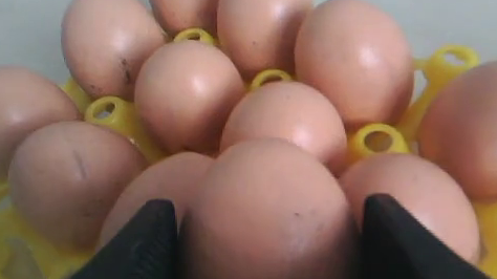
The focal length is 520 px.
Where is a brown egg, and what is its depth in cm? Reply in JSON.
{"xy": [269, 259], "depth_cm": 9.9}
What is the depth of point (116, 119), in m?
0.199
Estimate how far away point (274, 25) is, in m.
0.201
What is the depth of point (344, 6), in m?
0.180
